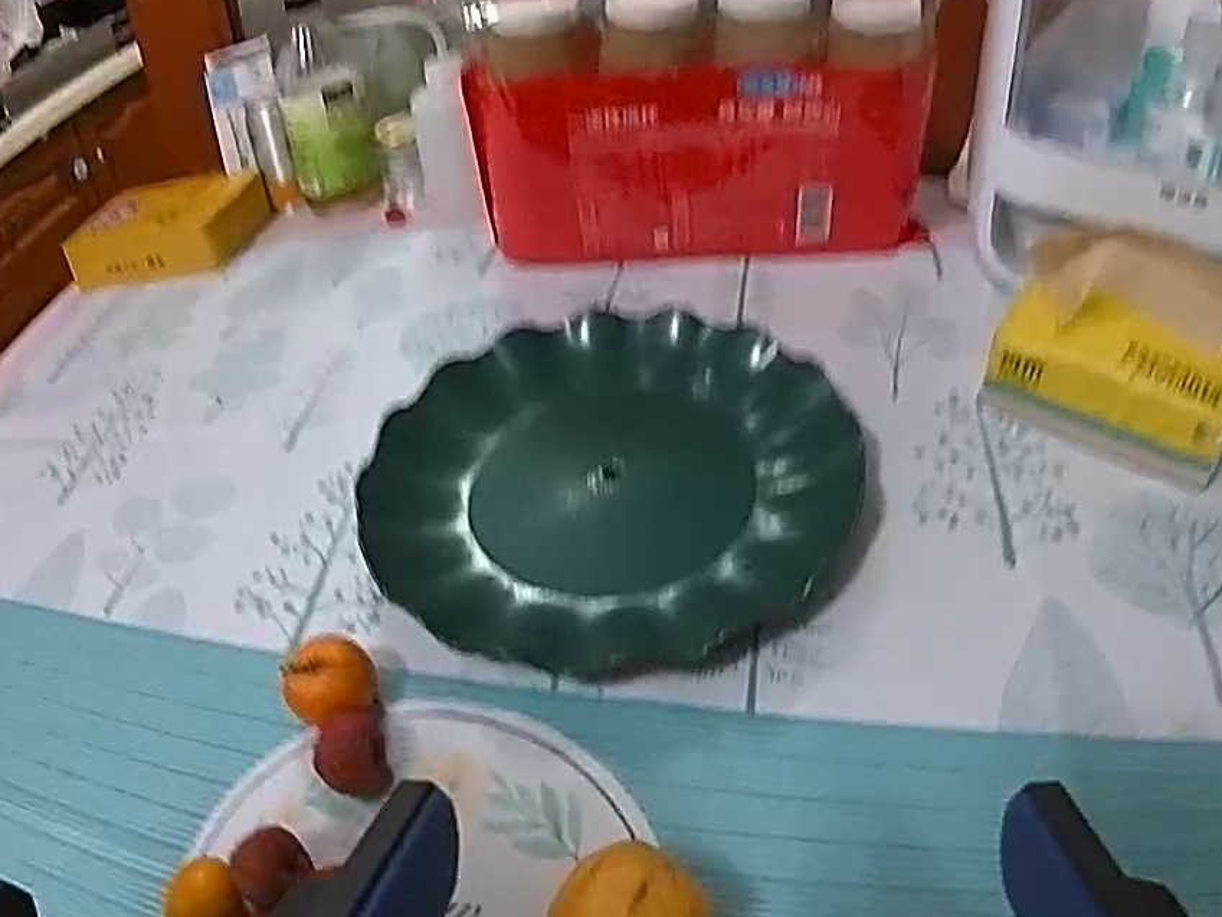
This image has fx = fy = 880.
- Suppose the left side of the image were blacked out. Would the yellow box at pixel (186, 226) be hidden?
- Yes.
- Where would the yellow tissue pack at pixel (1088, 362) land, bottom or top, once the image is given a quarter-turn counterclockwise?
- Top.
